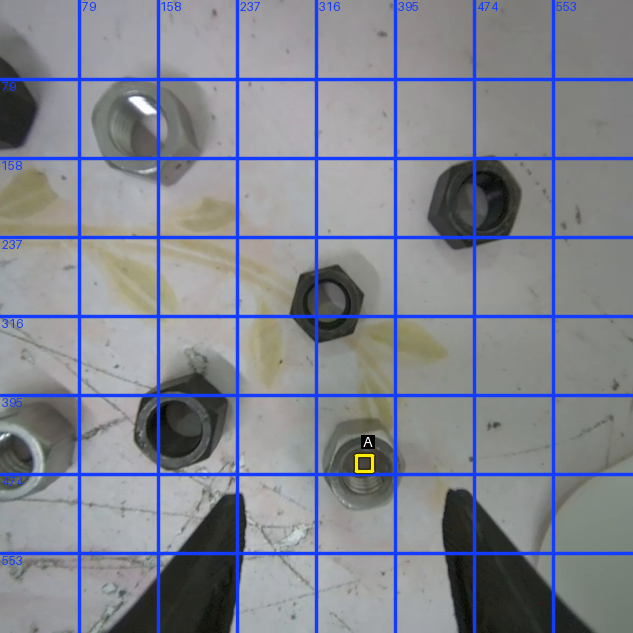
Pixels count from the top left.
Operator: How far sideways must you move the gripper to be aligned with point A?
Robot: Right by 7 mm
